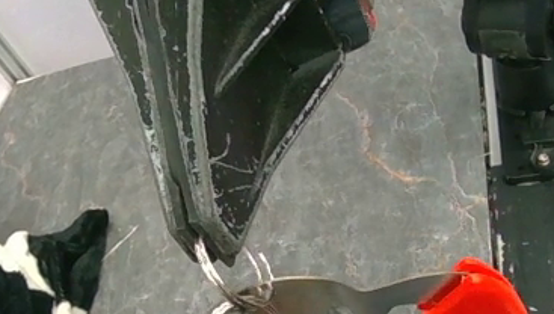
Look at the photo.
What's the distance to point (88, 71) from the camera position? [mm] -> Looks like 996 millimetres.
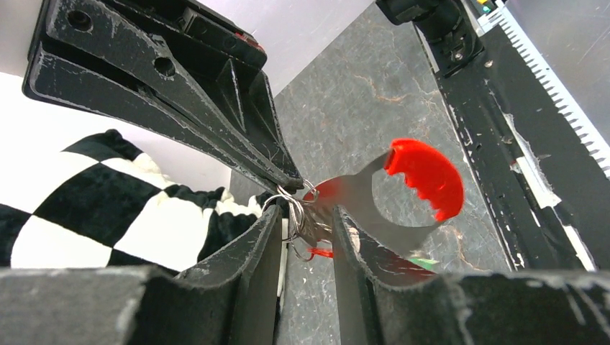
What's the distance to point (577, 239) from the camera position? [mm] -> Looks like 309 millimetres.
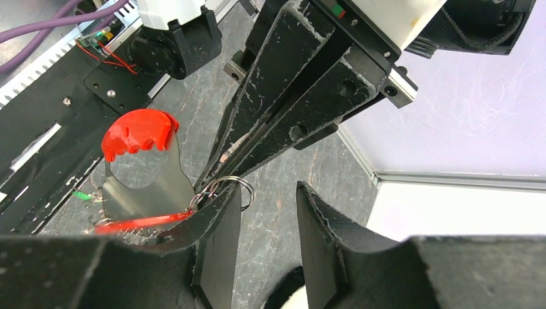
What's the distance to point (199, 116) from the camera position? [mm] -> Looks like 488 millimetres.
